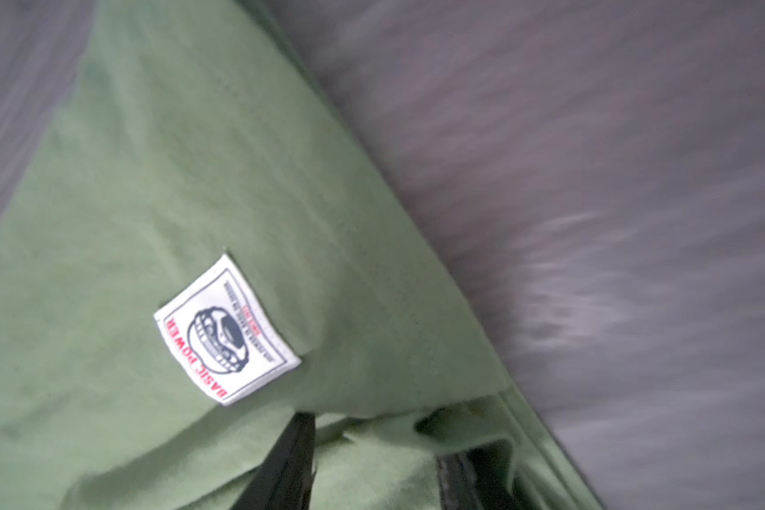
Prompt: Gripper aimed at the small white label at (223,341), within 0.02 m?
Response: no

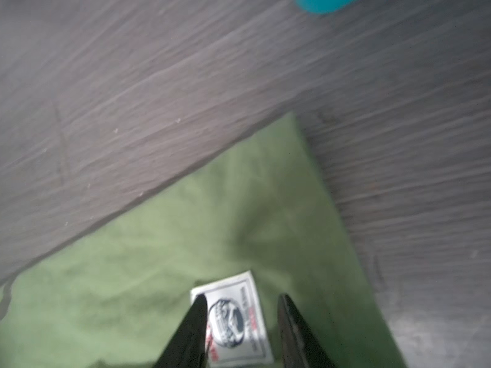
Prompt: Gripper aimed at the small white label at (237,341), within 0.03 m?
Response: no

